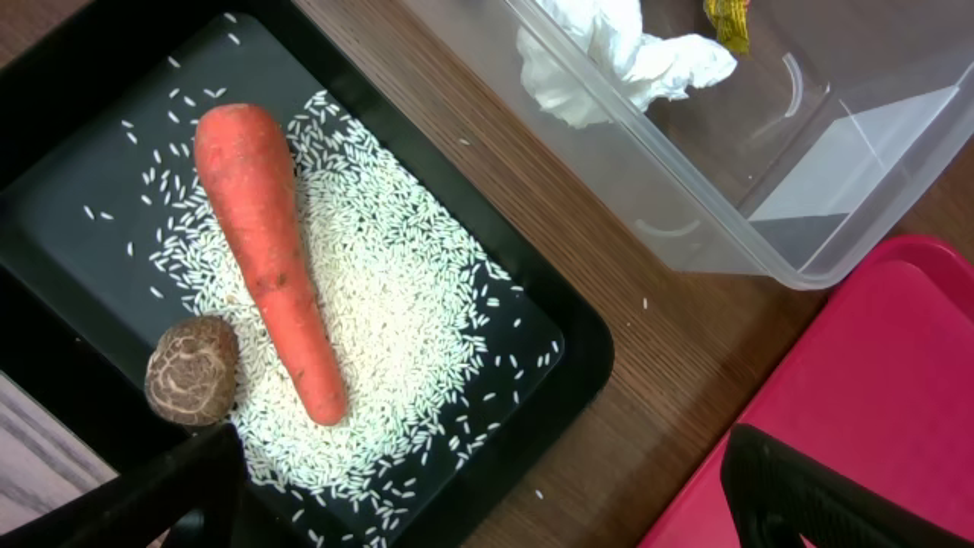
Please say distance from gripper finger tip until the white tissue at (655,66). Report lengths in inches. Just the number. 8.4
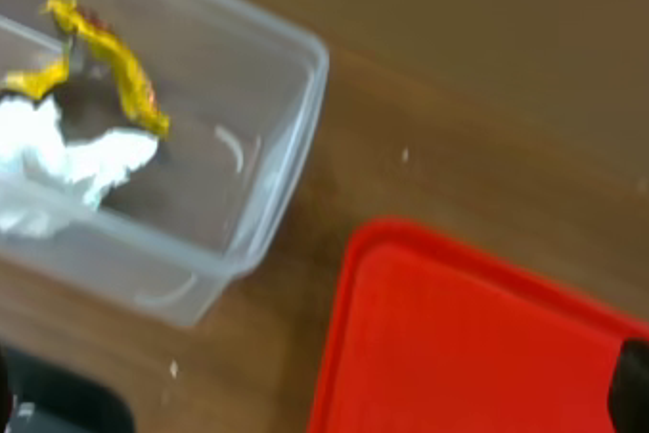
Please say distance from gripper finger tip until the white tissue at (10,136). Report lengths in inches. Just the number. 11.6
